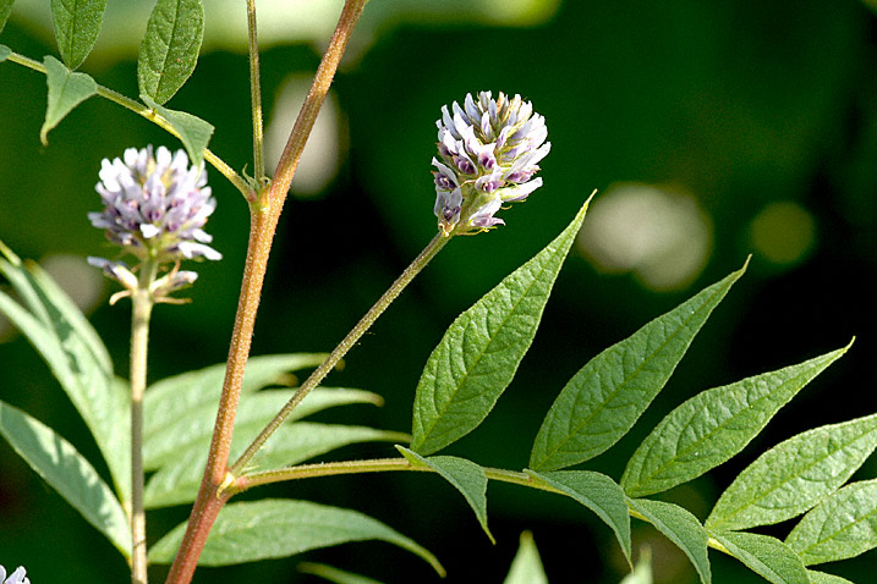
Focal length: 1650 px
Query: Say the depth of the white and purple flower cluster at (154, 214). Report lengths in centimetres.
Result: 28.1
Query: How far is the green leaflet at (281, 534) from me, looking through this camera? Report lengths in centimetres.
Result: 31.5
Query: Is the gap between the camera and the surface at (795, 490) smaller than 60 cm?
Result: Yes.
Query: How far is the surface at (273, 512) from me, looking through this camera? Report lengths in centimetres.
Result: 31.7
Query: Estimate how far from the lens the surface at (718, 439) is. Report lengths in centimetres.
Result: 26.1
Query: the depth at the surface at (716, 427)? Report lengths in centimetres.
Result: 26.1
